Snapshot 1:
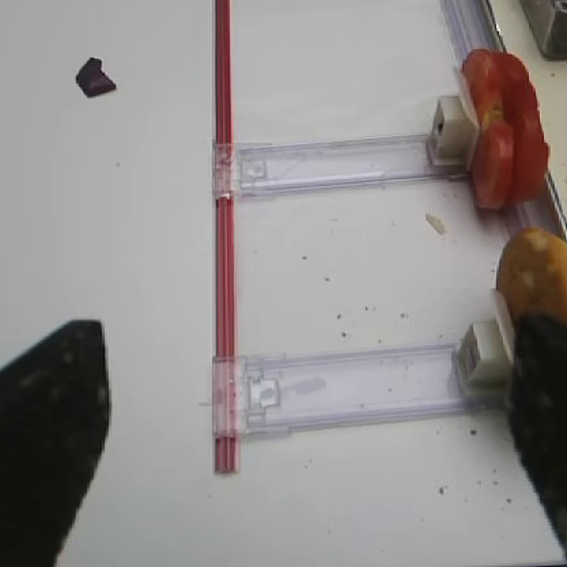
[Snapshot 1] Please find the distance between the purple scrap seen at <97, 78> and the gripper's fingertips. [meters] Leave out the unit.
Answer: 0.385
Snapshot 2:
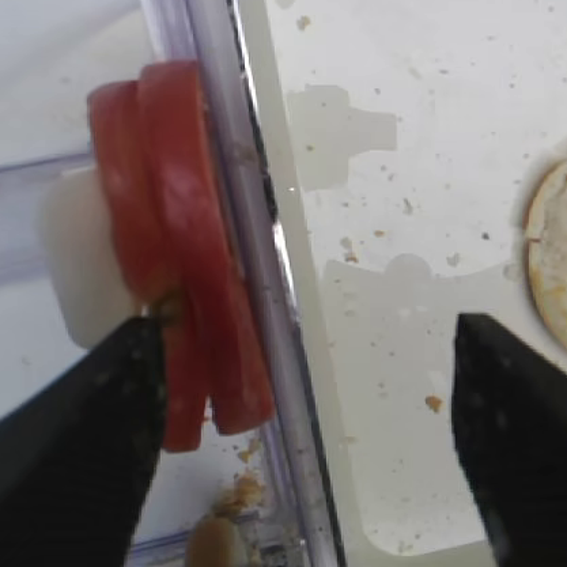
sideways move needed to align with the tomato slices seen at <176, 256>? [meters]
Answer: left: 0.029
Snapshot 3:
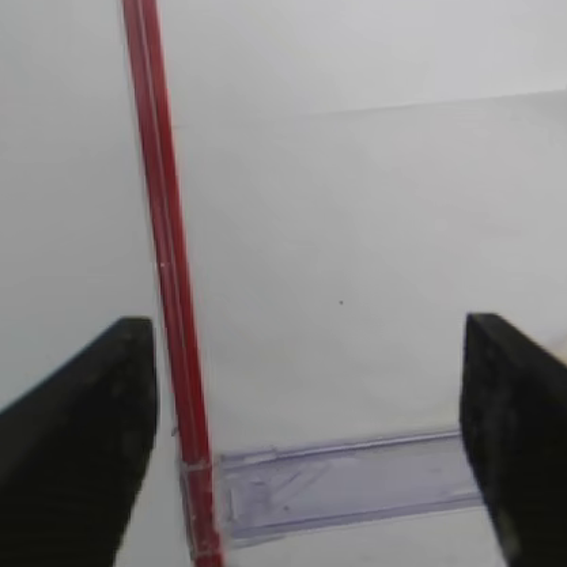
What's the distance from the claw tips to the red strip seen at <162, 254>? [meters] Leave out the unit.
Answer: 0.126
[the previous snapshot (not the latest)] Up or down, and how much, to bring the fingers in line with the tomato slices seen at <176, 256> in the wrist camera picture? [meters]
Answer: up: 0.009
